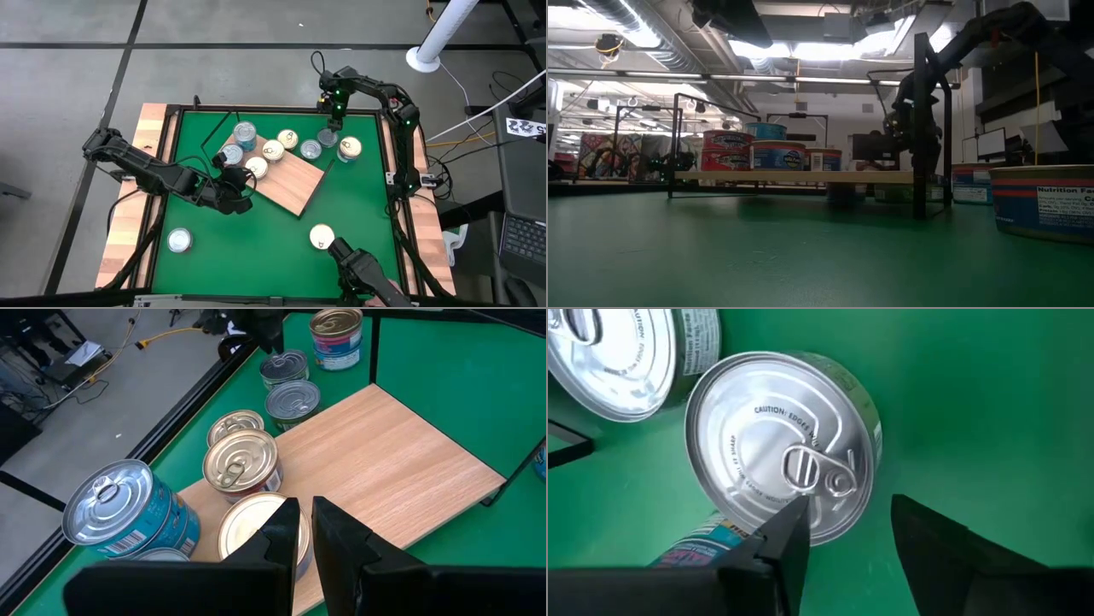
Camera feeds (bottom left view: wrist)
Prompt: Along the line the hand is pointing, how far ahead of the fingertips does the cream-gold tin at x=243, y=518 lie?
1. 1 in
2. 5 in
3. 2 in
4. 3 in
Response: 2

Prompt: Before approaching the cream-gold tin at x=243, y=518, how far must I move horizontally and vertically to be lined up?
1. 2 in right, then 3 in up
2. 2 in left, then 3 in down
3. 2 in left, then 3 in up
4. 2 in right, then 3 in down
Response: 2

